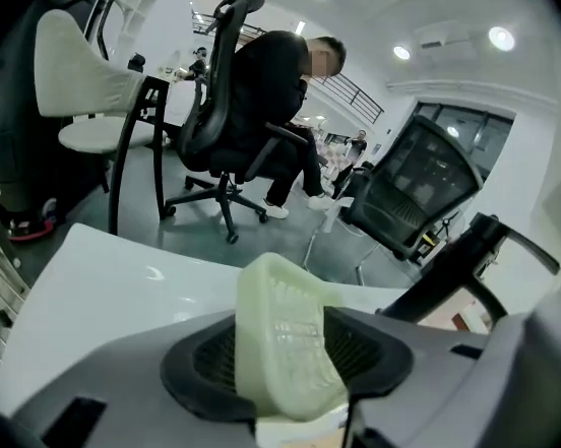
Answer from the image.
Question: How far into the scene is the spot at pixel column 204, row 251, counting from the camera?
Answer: 71.4 centimetres

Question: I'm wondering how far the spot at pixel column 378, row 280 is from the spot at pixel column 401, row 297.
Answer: 140.7 centimetres

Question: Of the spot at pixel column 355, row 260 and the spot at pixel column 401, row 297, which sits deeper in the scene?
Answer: The spot at pixel column 355, row 260

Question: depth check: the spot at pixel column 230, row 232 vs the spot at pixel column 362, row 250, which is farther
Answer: The spot at pixel column 362, row 250

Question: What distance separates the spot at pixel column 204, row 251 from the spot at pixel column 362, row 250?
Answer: 151.0 centimetres

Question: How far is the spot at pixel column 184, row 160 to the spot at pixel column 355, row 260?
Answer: 144.4 centimetres

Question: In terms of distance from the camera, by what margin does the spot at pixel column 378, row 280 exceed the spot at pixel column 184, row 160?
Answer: 61.2 centimetres

